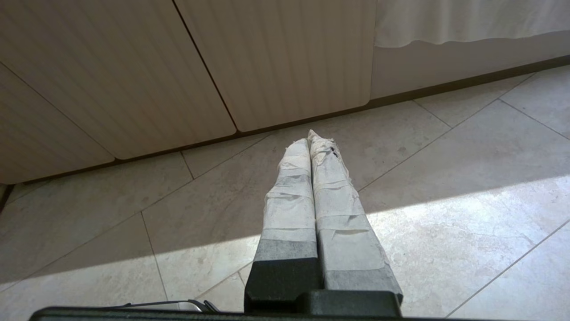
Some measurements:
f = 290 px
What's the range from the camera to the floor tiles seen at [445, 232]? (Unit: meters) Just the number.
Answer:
0.681
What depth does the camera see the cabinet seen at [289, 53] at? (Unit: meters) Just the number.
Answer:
0.701
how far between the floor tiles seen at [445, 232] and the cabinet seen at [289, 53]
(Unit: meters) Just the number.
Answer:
0.572
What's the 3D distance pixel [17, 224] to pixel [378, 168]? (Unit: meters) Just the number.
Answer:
1.178
